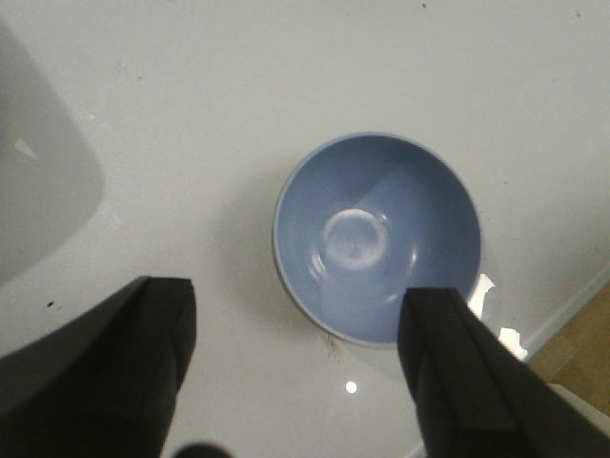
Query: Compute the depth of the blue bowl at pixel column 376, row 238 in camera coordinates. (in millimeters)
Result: 355 millimeters
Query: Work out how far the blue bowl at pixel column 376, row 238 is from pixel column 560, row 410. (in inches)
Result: 11.1 inches
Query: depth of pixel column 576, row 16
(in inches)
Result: 16.2 inches
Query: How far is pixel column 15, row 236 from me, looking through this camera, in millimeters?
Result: 333 millimeters
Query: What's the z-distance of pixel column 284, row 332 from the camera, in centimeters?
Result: 33.5 centimeters
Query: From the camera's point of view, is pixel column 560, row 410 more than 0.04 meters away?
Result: Yes
